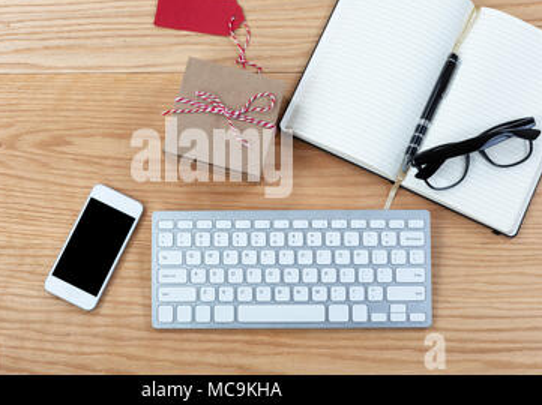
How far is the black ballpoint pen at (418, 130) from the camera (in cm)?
65.6
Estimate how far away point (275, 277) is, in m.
0.67
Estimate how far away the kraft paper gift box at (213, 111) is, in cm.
65.2
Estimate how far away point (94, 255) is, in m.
0.68
